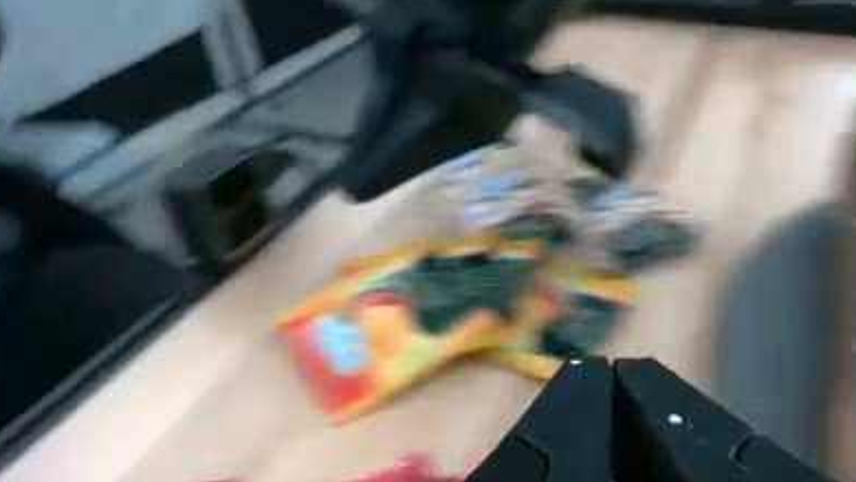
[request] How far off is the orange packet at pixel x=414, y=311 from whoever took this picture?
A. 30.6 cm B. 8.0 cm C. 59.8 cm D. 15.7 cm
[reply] A
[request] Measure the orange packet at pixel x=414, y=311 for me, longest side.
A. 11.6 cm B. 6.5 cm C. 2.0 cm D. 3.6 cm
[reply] A
